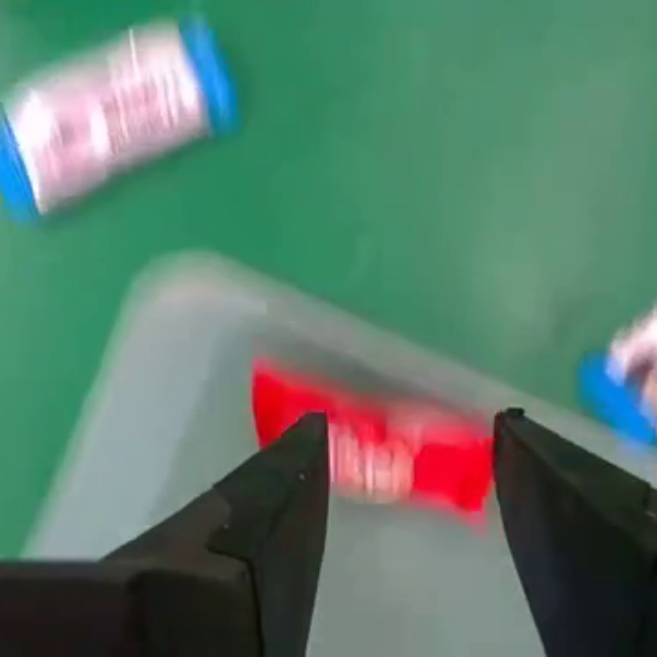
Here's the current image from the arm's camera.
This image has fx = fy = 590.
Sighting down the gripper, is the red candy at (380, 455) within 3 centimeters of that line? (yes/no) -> No
